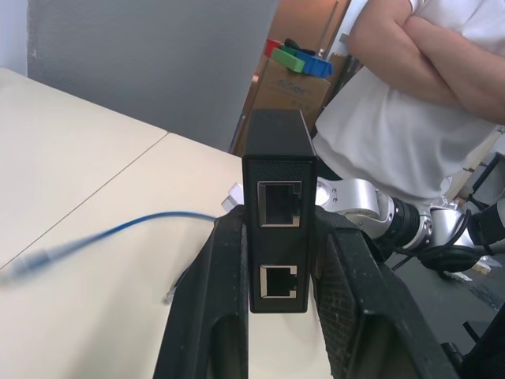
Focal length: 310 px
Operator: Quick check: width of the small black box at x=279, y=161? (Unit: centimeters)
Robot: Approximately 1.8 cm.
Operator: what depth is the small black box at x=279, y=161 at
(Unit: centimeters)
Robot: Maybe 7.8 cm.
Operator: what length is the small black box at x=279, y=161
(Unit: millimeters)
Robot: About 66 mm.
